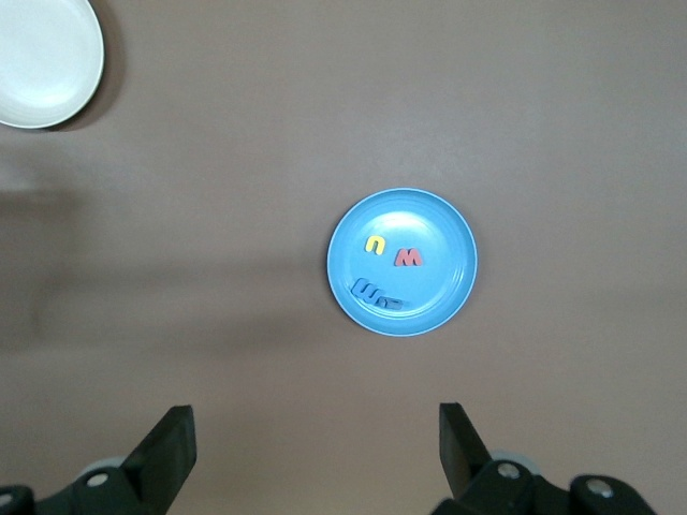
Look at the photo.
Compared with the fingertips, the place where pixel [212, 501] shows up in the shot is lower.
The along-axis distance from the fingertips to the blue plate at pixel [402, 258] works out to 404 millimetres.
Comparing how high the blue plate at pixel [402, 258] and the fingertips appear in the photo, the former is higher.
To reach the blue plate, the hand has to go right.
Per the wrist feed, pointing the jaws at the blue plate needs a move up.
